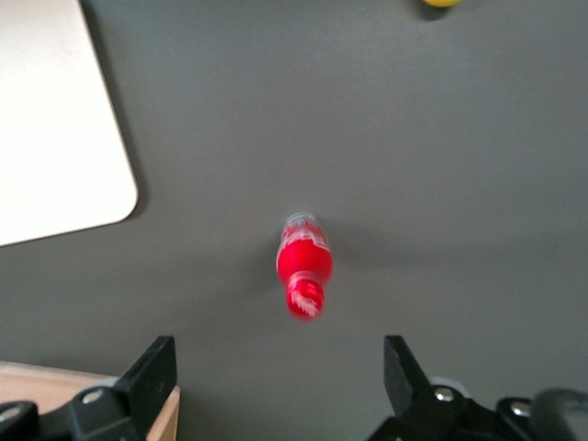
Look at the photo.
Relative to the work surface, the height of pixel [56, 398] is 28 mm.
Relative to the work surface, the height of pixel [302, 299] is 175 mm.
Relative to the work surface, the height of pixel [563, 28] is 0 mm.
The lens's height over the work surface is 404 mm.
